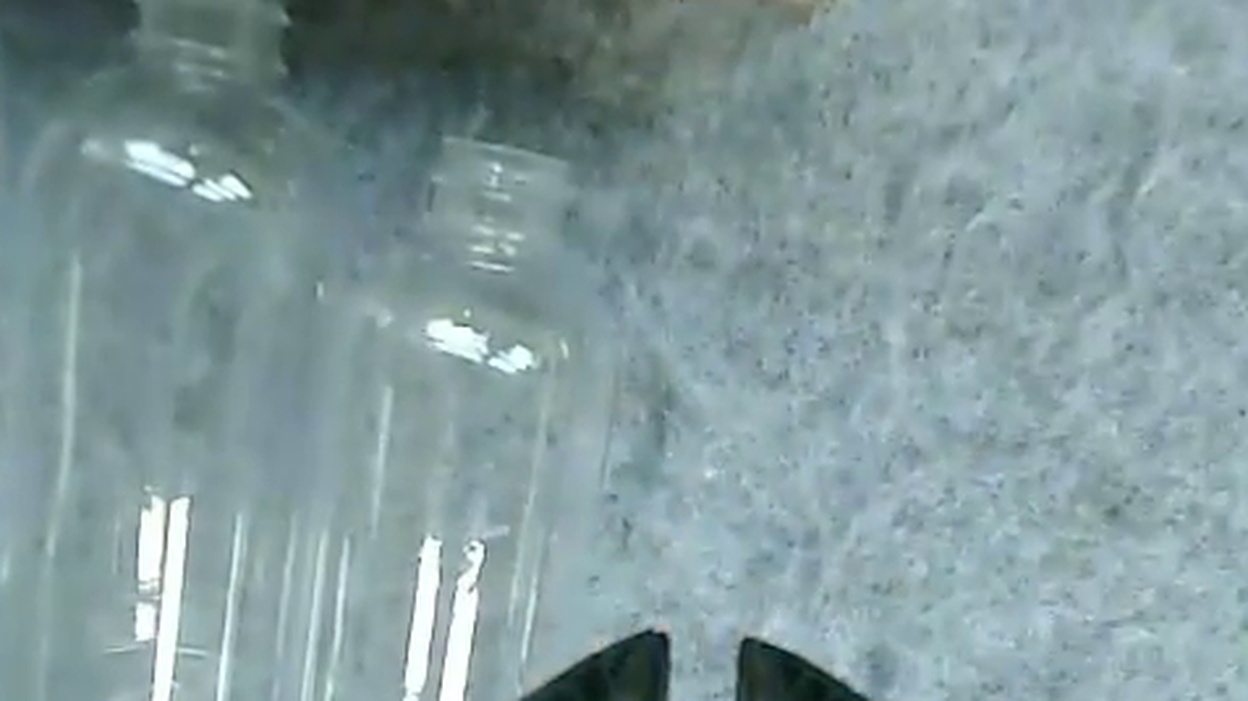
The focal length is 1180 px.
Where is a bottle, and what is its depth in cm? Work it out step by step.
Position in the image: (155, 406)
Endpoints: (18, 351), (310, 372)
Apparent size = sqrt((310 - 18)**2 + (372 - 351)**2) = 293 px
Real size ~ 4.5 cm
Depth = focal length * real size / apparent size = 1180 * 4.5 / 293 = 18.1 cm
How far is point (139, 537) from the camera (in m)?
0.19
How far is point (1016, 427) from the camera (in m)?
0.19
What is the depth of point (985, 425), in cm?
19.2
